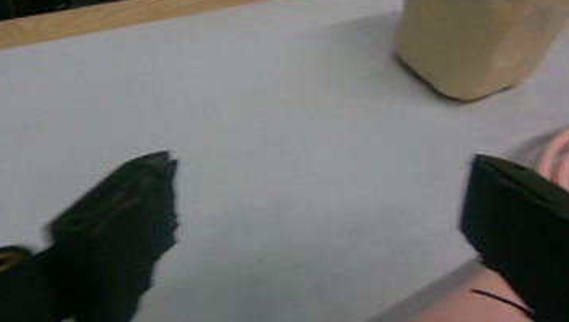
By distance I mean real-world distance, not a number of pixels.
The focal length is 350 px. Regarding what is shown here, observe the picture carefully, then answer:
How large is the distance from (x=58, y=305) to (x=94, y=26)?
35.4 cm

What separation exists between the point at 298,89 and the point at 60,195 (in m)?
0.164

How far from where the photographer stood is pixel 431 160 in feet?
0.691

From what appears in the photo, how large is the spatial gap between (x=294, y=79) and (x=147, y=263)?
206 millimetres

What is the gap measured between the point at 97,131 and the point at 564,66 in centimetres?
35.1

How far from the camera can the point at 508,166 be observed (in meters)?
0.083

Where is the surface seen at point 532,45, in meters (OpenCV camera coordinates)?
(0.156, -0.072, 0.216)

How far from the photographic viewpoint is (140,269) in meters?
0.073

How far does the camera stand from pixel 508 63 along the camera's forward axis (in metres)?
0.219

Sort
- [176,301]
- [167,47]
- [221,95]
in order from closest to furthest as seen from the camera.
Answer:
[176,301], [221,95], [167,47]

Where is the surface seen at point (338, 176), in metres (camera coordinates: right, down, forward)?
(0.031, 0.009, 0.203)

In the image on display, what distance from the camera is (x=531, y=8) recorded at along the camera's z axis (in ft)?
0.618

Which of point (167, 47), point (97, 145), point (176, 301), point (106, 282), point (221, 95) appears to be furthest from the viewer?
point (167, 47)

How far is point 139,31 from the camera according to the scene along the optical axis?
0.996ft

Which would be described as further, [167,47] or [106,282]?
[167,47]

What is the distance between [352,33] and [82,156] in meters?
0.230

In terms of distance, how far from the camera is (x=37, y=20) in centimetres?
35.4

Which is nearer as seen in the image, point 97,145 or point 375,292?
point 375,292

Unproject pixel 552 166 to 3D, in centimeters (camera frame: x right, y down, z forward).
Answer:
(13.3, 0.3, 17.2)

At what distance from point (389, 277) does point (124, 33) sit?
0.287 metres

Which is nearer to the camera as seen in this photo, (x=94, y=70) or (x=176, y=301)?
(x=176, y=301)

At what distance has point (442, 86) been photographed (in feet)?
0.784

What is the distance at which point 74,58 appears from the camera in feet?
0.911
